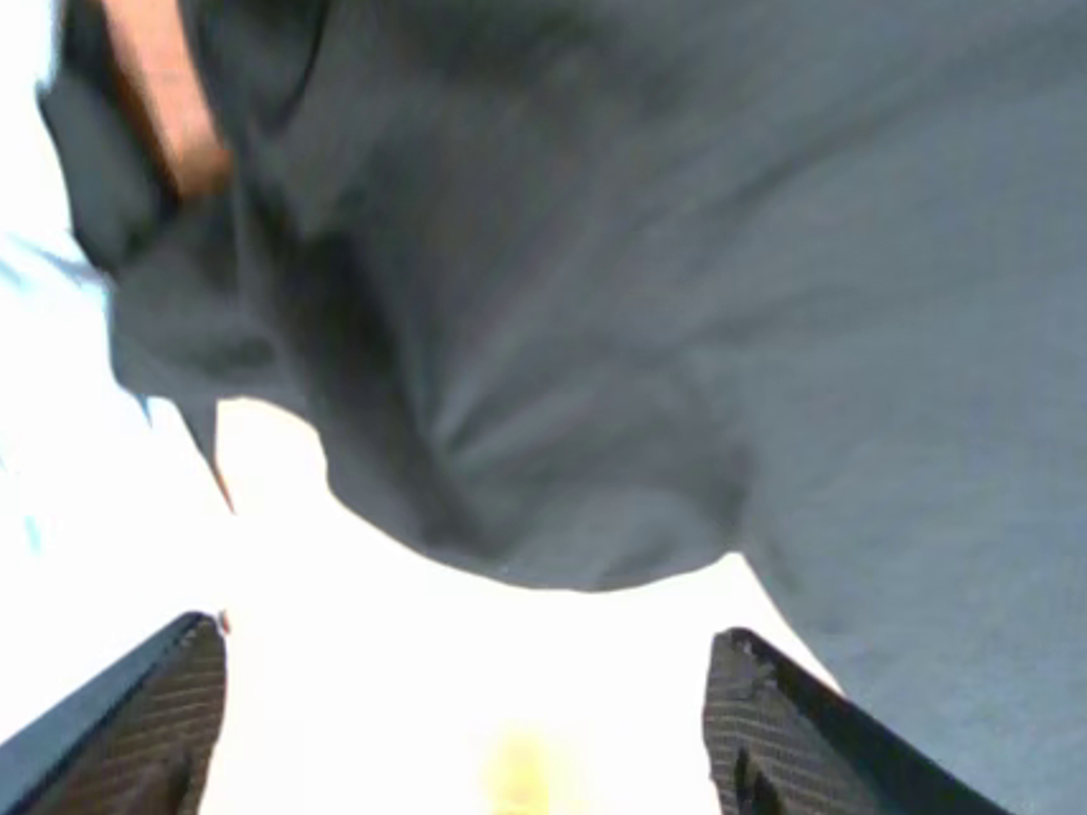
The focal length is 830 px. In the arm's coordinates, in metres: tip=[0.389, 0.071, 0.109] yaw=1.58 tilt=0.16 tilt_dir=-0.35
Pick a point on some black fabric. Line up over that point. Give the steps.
Black fabric: at (735, 237)
Going straight down, the gripper lands at: (496, 228)
Error right in the picture ≈ 0.054 m
Error up in the picture ≈ 0.000 m
Picture right, in the arm's axes = (cos(yaw), sin(yaw)) = (cos(1.58), sin(1.58)) = (-0.009, 1.000)
Picture up, in the arm's axes = (-sin(yaw), cos(yaw)) = (-1.000, -0.009)
Move = error right * picture right + error up * picture up = 0.054 * (-0.009, 1.000) + 0.000 * (-1.000, -0.009) = (0.000, 0.054) m
Target = tip + move = (0.389, 0.071) + (0.000, 0.054) = (0.389, 0.125) m
Distance to move = sqrt(0.000^2 + 0.054^2) = 0.054 m
Already lined up (within 0.02 m)? 0.054 >= 0.02, so no
